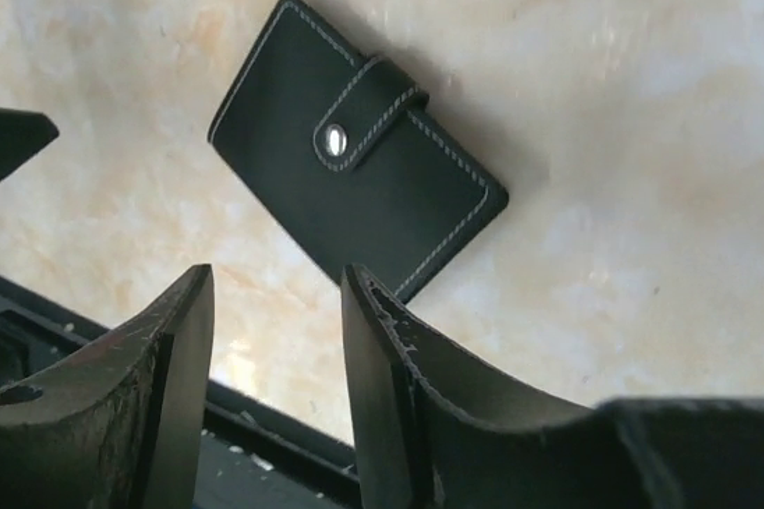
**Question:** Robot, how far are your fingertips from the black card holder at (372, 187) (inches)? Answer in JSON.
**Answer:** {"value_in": 2.7}

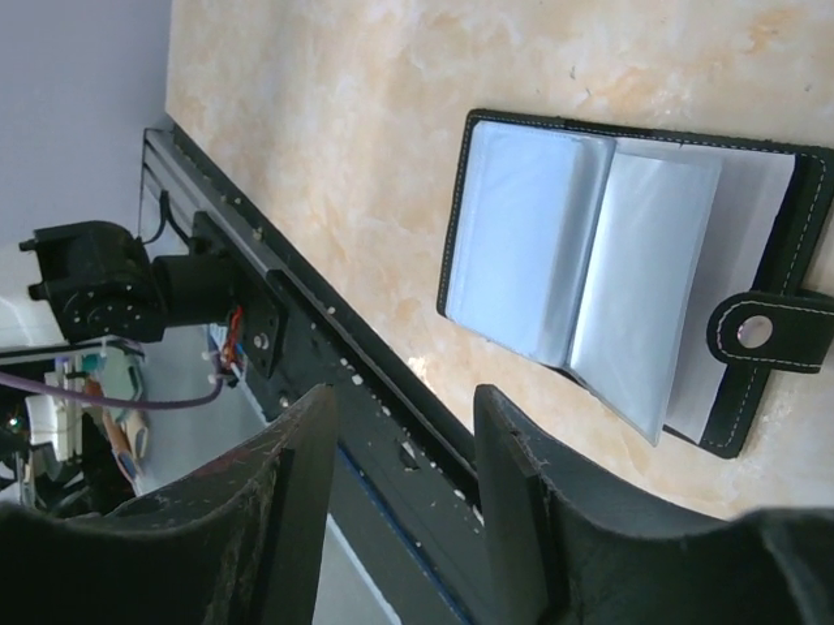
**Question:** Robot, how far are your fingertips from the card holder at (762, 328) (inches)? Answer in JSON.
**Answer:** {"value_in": 3.9}

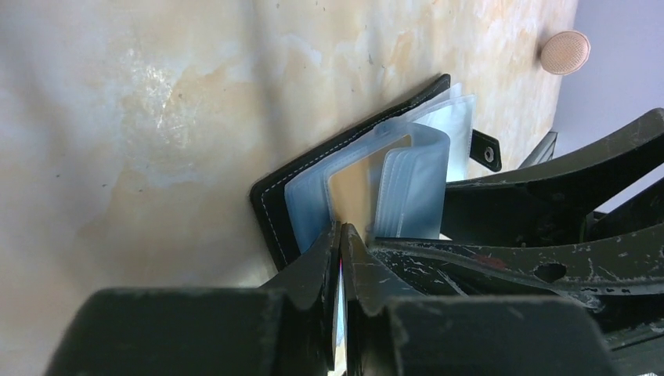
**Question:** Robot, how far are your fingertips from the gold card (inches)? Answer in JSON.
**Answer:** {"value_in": 0.8}

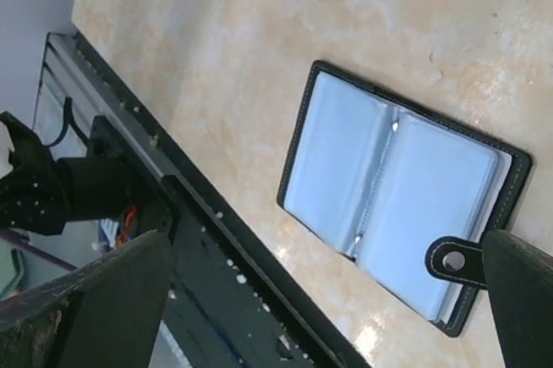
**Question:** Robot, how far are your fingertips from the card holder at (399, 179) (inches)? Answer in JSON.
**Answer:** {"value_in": 5.8}

